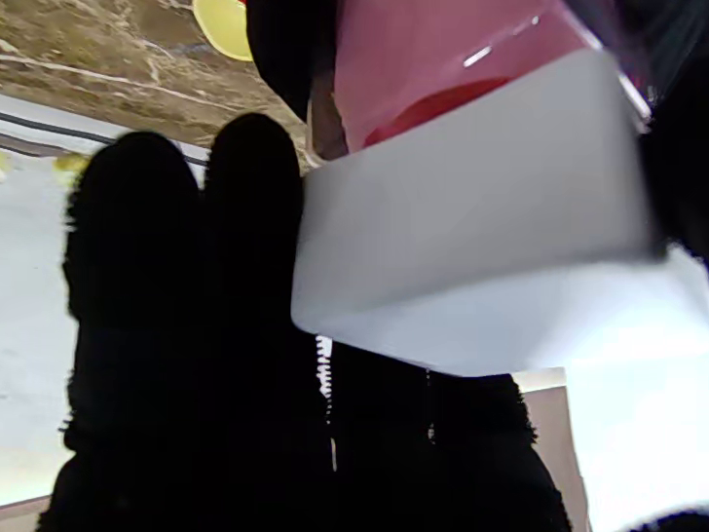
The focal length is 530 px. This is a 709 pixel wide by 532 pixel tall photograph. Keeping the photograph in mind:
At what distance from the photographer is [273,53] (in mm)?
129

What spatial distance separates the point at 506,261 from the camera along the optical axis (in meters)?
0.079

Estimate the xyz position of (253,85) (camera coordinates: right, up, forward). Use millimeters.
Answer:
(-96, 175, 527)

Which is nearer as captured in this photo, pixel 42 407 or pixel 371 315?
pixel 371 315

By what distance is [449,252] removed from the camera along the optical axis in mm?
84

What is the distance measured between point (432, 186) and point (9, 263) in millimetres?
449

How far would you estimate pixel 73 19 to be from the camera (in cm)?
42.2

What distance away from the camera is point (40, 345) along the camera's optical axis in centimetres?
42.0

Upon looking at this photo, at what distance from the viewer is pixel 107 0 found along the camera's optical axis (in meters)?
0.405

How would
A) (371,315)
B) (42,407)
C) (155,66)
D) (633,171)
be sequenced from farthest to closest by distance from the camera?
(155,66) → (42,407) → (371,315) → (633,171)

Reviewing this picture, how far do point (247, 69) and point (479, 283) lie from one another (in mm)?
474

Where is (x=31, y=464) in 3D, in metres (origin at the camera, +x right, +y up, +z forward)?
(-0.221, -0.137, 0.384)

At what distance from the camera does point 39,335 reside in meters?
0.423

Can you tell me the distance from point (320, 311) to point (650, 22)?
96mm

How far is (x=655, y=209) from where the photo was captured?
0.072 meters

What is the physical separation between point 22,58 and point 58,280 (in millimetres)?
185

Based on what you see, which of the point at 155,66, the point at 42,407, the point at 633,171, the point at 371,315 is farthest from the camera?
the point at 155,66

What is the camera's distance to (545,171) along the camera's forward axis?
0.256 feet

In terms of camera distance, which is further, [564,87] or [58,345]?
[58,345]

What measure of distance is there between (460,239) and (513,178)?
0.012 meters

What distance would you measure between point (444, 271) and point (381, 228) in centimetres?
1.5

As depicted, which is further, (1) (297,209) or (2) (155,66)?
(2) (155,66)

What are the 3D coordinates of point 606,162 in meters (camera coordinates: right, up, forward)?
(0.036, 0.015, 0.073)
